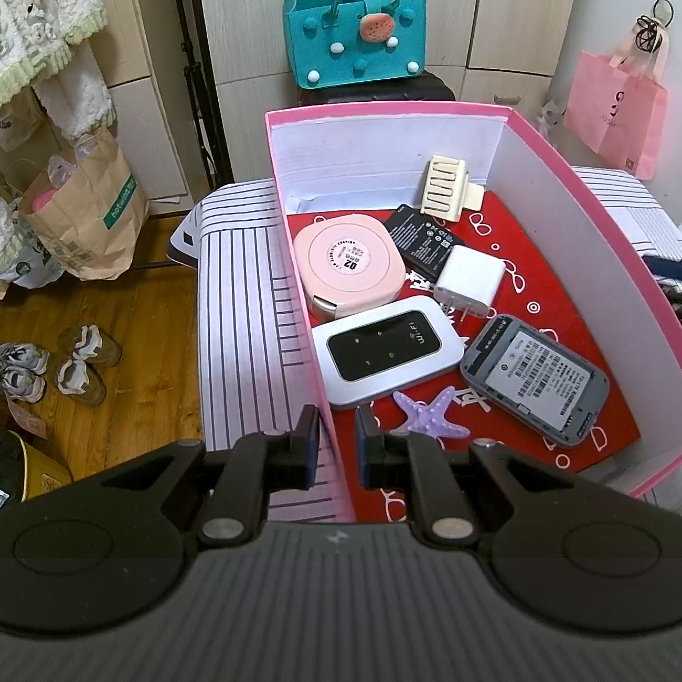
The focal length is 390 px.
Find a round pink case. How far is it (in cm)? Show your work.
Pixel: (351, 266)
Endpoints: (300, 277), (397, 250)
Apparent size = √((397 − 300)² + (277 − 250)²) = 101 px
True size ≈ 7.2 cm
Depth = focal length × true size ÷ apparent size = 390 × 7.2 ÷ 101 = 27.8 cm
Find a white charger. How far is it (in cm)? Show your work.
Pixel: (468, 283)
Endpoints: (440, 272), (495, 295)
Apparent size = √((495 − 440)² + (295 − 272)²) = 60 px
True size ≈ 4.3 cm
Depth = focal length × true size ÷ apparent size = 390 × 4.3 ÷ 60 = 27.9 cm
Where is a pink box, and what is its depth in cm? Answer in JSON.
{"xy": [363, 155], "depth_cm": 29.4}
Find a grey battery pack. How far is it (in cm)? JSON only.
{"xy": [553, 389], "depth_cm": 22.2}
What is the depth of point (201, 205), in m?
0.363
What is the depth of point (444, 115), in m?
0.273
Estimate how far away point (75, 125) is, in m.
0.776
